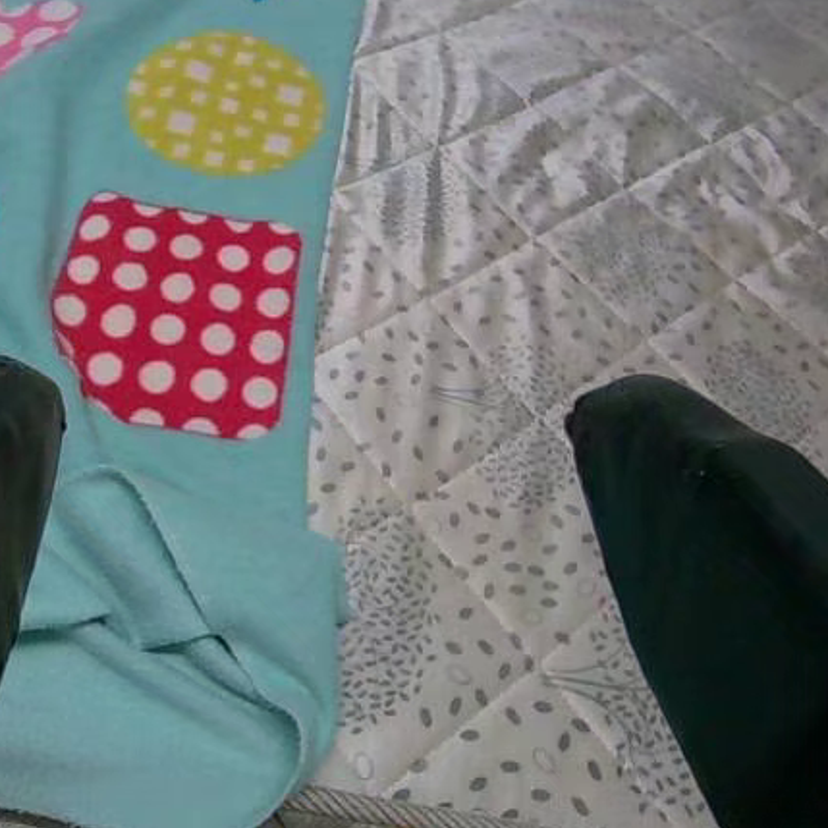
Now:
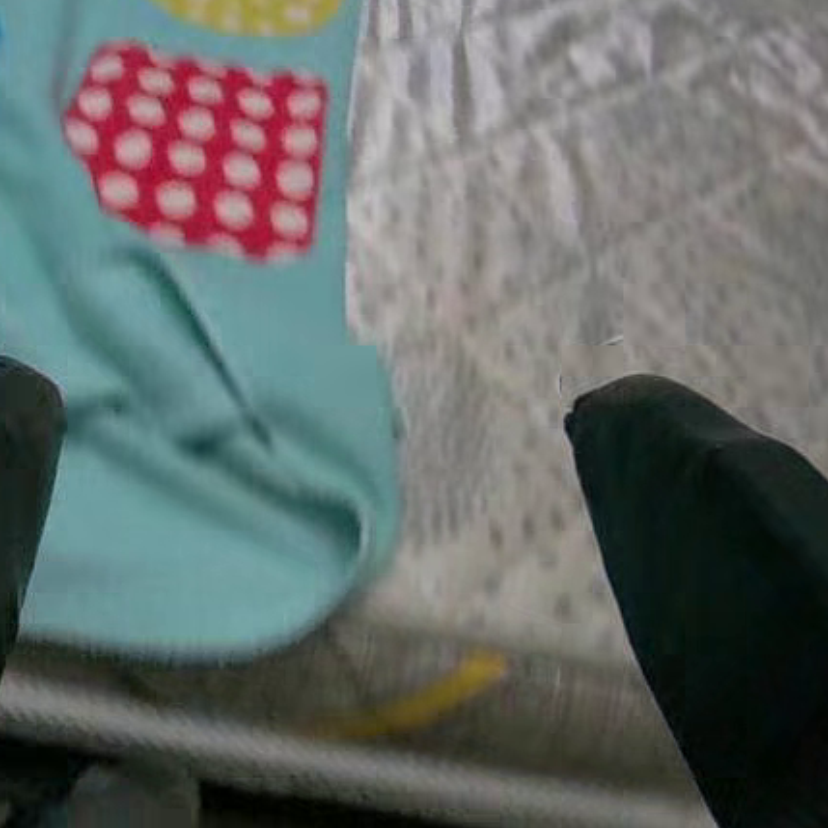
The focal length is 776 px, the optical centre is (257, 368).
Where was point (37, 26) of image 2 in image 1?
[29, 187]
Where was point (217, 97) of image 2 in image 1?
[197, 255]
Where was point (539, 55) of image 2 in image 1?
[513, 171]
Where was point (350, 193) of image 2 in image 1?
[318, 355]
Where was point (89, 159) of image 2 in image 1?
[77, 336]
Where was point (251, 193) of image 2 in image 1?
[226, 365]
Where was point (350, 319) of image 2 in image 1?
[311, 496]
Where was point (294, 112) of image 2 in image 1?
[269, 269]
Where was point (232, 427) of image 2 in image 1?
[195, 636]
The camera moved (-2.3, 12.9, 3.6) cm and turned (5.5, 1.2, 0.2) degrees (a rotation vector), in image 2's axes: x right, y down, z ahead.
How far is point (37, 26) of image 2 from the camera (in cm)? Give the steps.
Match in image 1: (29, 187)
Lens distortion: small
Without the rotation = (29, 187) rotated by (-5.5, -1.2, -0.2) degrees = (15, 264)
Disparity in y = 264 - 26 = 238 px
Pixels from centre = 264 - 368 = -104 px
Depth = (focal length * move down - pixels from centre * move ahead) / disparity = (776 * 12.9 - (-104) * 3.6) / 238 = (10010.4 - (-374.4)) / 238 = 10384.8 / 238 = 43.6 cm
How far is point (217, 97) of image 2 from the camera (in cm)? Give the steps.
Match in image 1: (197, 255)
Lens distortion: small
Without the rotation = (197, 255) rotated by (-5.5, -1.2, -0.2) degrees = (181, 330)
Disparity in y = 330 - 97 = 233 px
Pixels from centre = 330 - 368 = -38 px
Depth = (focal length * move down - pixels from centre * move ahead) / disparity = (776 * 12.9 - (-38) * 3.6) / 233 = (10010.4 - (-136.8)) / 233 = 10147.2 / 233 = 43.6 cm
